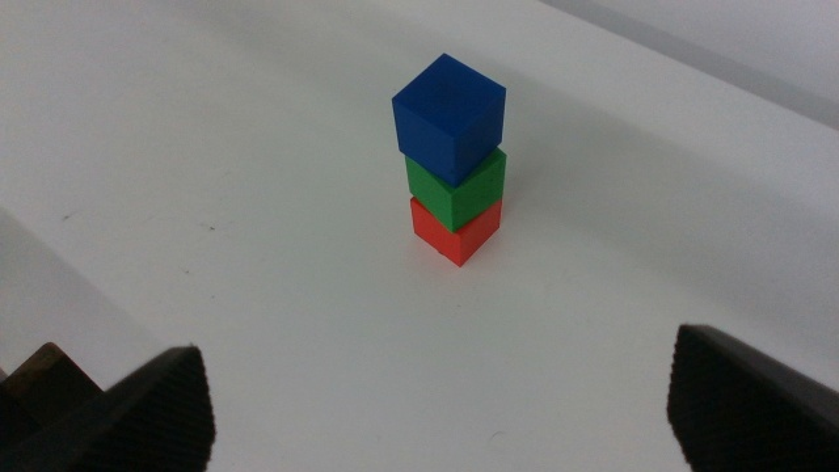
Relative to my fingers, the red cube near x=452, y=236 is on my right.
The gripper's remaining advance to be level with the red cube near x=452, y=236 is 12 inches.
